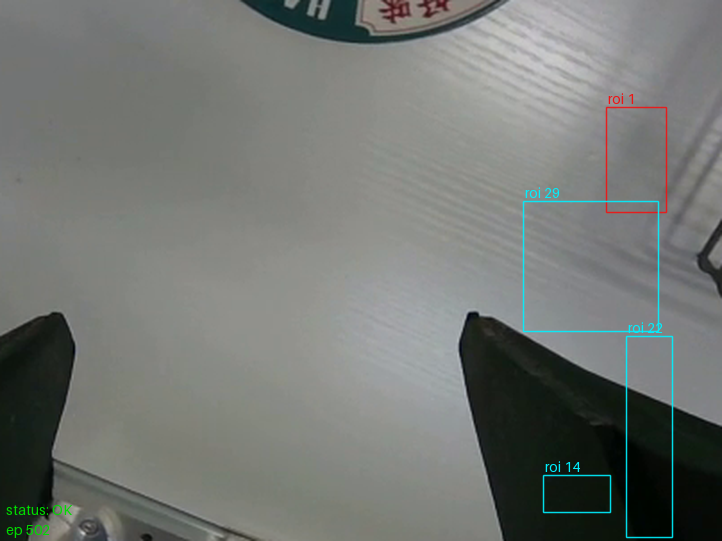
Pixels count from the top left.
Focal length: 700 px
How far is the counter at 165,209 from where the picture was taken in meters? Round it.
0.32
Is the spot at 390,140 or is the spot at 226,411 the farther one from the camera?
spot at 226,411
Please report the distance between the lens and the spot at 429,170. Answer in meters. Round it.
0.32
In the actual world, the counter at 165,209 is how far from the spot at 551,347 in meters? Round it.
0.20
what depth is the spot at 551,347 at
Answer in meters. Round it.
0.35
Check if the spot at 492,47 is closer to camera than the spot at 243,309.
Yes
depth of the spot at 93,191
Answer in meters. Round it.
0.32
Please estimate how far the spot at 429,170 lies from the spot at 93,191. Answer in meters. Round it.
0.16
